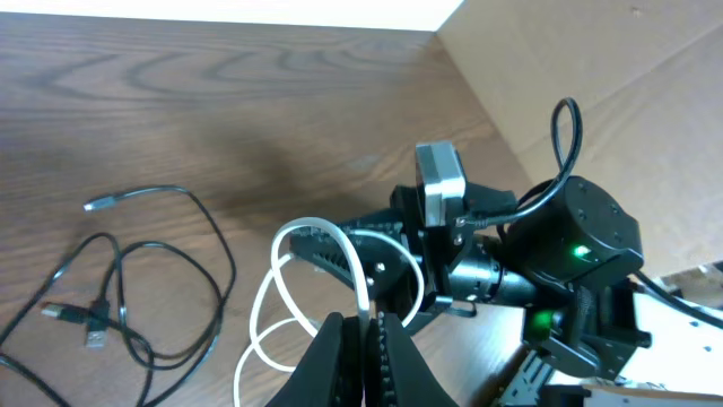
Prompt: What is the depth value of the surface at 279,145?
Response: Approximately 56.0 cm.

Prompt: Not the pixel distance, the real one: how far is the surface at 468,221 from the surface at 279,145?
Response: Approximately 40.1 cm.

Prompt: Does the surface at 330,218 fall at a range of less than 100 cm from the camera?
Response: Yes.

